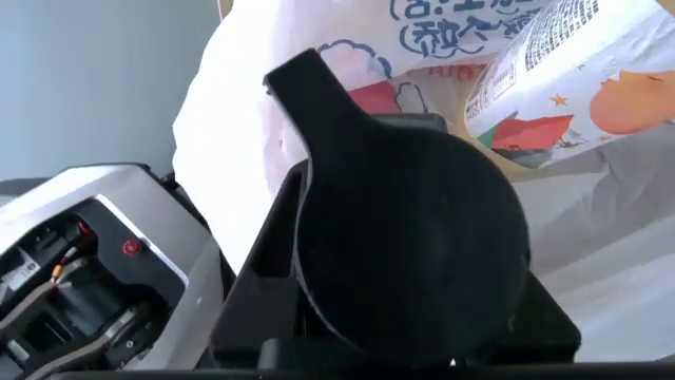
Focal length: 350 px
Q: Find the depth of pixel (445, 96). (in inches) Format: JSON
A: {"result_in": 8.3}
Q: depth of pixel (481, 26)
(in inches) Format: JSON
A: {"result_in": 7.5}
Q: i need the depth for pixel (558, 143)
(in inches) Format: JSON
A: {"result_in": 5.7}
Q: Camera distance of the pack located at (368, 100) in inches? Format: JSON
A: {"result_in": 8.3}
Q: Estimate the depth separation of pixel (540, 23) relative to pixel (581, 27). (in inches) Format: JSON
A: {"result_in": 1.0}
